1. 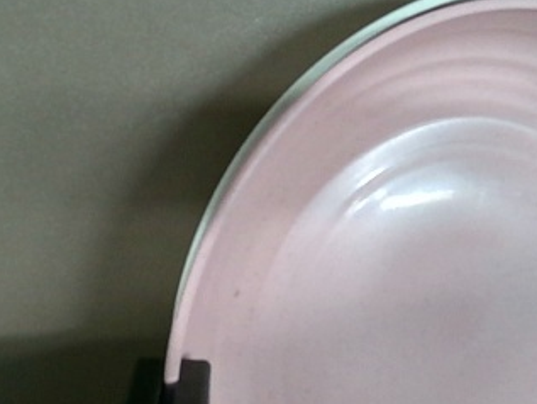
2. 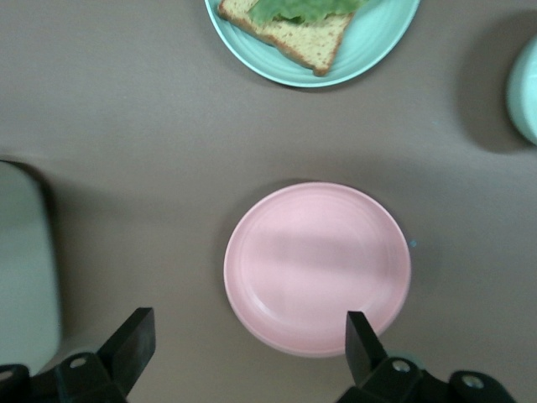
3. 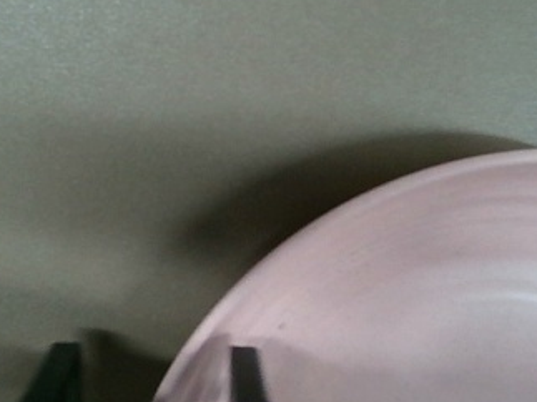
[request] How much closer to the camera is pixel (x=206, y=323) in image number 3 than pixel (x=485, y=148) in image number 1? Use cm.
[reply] 2.9cm.
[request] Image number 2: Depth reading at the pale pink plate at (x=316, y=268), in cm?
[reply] 37.2cm.
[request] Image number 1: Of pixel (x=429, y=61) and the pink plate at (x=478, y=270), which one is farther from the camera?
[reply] The pink plate at (x=478, y=270).
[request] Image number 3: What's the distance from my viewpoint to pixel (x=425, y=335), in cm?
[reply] 17.8cm.
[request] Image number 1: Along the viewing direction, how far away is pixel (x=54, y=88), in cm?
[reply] 16.1cm.
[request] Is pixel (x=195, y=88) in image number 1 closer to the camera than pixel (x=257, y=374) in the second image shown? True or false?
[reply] True.
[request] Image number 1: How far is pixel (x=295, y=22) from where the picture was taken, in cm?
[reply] 17.9cm.
